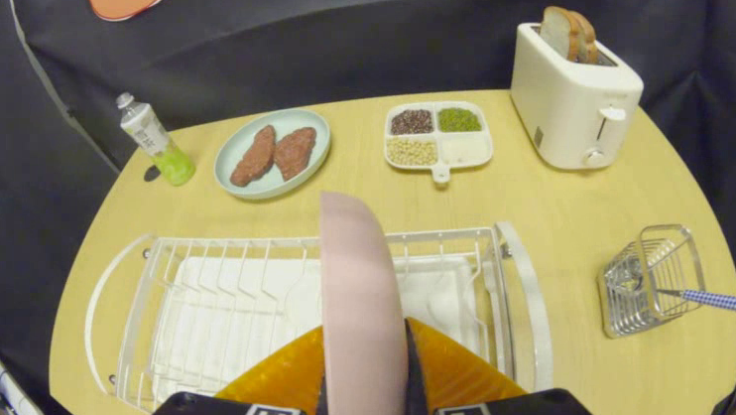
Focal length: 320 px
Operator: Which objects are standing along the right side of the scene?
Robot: A white toaster with bread and a metal wire basket.
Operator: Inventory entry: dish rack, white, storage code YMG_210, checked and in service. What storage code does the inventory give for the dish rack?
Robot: YMG_210
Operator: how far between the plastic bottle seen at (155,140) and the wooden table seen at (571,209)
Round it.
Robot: The distance is about 66 cm.
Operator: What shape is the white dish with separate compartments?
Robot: It is roughly square with rounded corners and a small tab on one side.
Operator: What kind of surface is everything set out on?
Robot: The things are on a light wood-coloured table with curved edges.
